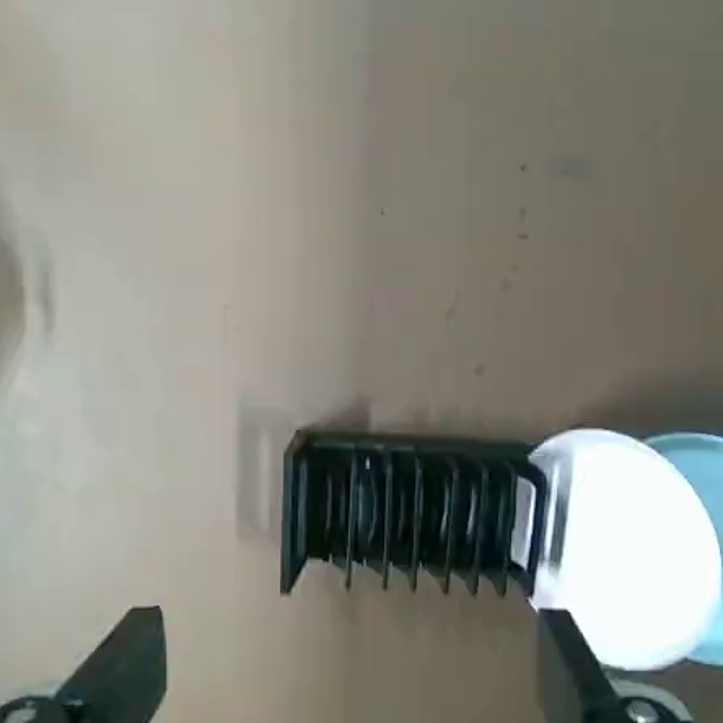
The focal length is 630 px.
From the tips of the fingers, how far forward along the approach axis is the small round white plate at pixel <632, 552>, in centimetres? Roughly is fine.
34 centimetres or so.
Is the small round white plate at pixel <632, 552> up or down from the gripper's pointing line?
It's down.
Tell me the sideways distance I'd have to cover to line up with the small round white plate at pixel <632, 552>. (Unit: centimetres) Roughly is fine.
About 20 centimetres right.
